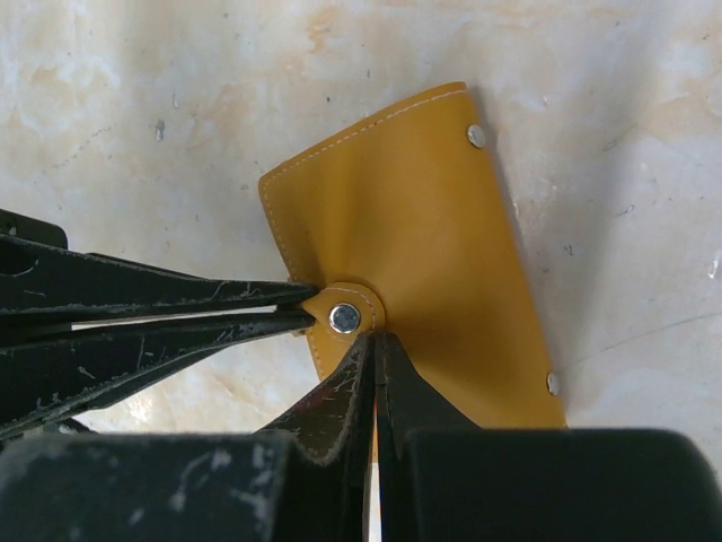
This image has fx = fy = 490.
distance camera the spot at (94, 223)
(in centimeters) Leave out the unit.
23.8

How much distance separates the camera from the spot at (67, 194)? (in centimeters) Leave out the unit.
24.4

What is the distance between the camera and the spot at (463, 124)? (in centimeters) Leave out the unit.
13.4

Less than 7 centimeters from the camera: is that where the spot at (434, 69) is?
No.

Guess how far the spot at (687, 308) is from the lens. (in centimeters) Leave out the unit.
12.1

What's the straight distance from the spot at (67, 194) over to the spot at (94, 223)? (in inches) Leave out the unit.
0.9

